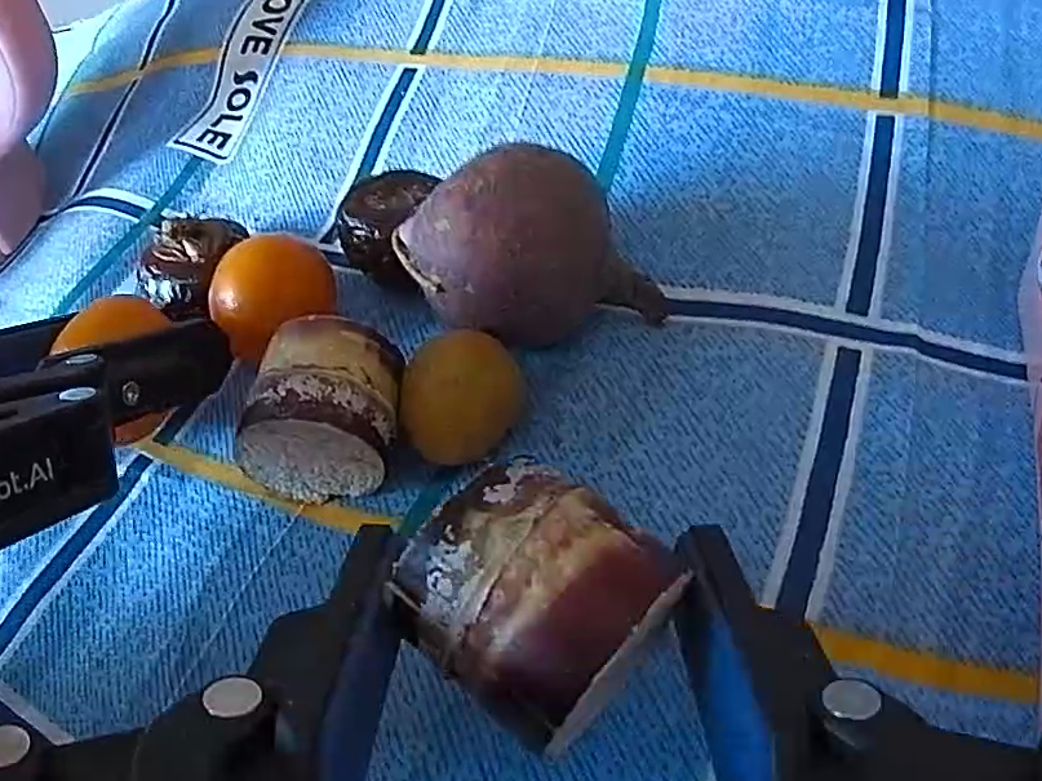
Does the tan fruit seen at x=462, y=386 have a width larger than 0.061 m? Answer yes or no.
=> no
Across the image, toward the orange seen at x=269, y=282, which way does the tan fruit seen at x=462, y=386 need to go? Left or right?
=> left
